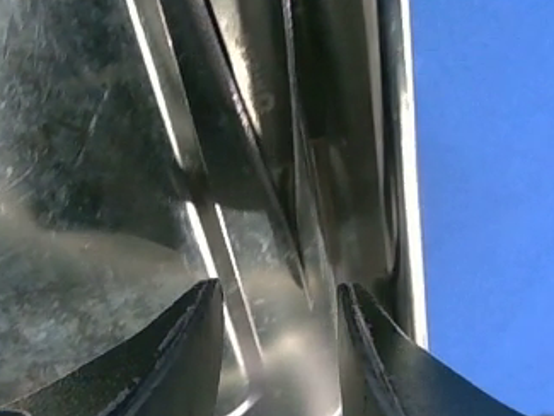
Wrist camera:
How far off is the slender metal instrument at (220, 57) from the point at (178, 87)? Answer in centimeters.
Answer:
1.1
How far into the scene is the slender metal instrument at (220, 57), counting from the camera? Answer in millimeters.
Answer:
135
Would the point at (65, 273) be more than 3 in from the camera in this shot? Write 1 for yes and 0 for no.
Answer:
1
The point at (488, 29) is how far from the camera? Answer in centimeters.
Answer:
14.8
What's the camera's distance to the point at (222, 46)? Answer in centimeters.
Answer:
13.4
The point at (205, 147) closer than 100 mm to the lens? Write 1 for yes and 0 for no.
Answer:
0
